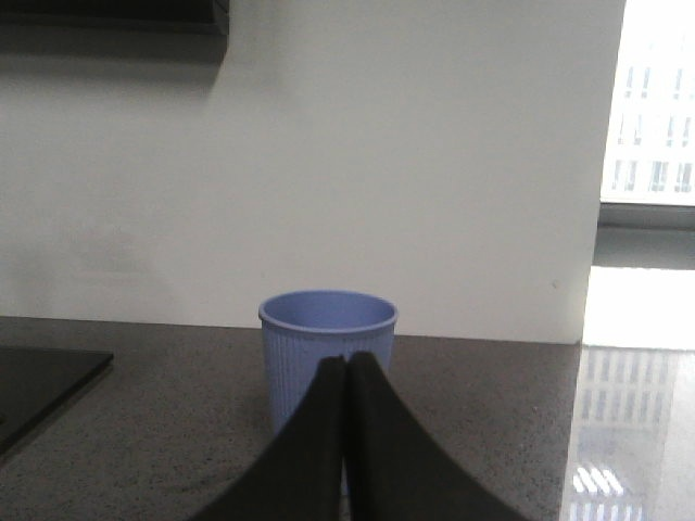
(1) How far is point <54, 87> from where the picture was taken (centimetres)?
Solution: About 55.6 cm.
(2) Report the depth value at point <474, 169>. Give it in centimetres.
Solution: It's roughly 54.6 cm from the lens.
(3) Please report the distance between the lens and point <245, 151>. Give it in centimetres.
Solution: It's about 56.2 cm away.
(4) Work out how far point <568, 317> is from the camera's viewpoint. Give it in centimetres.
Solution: About 57.0 cm from the camera.
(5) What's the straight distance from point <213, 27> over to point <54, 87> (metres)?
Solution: 0.192 m or so.
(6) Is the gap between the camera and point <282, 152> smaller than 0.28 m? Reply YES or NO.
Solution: NO
